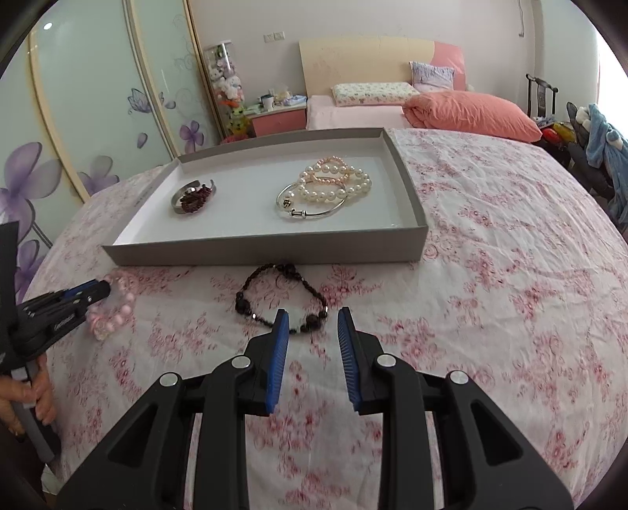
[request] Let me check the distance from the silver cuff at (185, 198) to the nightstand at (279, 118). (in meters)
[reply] Just about 1.754 m.
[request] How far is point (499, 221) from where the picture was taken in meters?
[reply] It's about 0.187 m away.
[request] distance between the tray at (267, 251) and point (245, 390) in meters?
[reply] Around 0.116 m, point to point.
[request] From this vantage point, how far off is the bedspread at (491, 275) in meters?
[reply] Its depth is about 0.151 m.
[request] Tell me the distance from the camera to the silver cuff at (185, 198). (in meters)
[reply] About 0.258 m from the camera.
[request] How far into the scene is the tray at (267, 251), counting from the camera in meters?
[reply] The camera is 0.173 m from the tray at (267, 251).
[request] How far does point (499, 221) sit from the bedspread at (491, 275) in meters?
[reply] I get 0.076 m.
